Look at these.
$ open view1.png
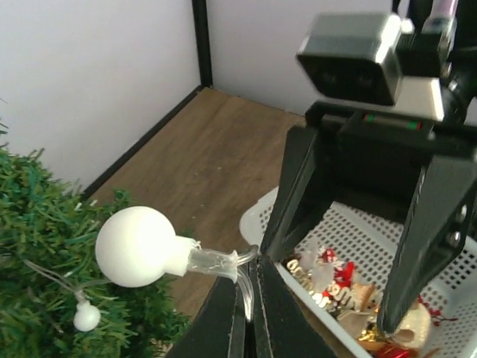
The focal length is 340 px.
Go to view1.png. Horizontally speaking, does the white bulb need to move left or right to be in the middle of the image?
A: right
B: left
A
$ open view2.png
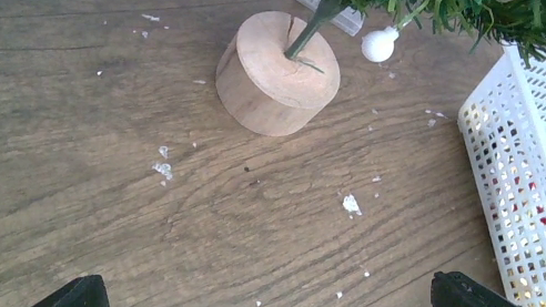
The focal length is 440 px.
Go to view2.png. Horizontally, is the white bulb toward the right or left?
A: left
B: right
B
